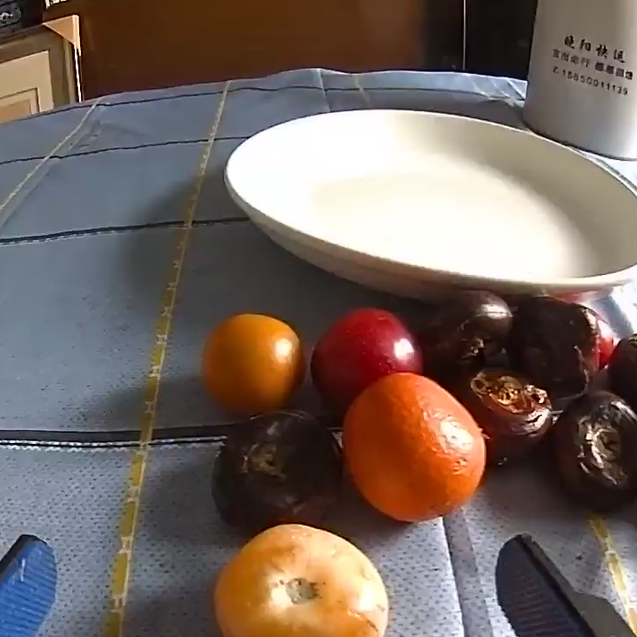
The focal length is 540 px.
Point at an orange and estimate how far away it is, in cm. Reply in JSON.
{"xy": [413, 449], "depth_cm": 14.1}
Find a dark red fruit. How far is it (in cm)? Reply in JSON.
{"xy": [370, 343], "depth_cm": 17.7}
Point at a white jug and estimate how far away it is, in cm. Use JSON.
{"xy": [597, 33], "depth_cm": 34.3}
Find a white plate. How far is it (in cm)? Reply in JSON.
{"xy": [404, 202], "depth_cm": 31.0}
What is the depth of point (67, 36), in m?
0.910
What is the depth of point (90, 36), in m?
0.960
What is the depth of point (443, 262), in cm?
25.9
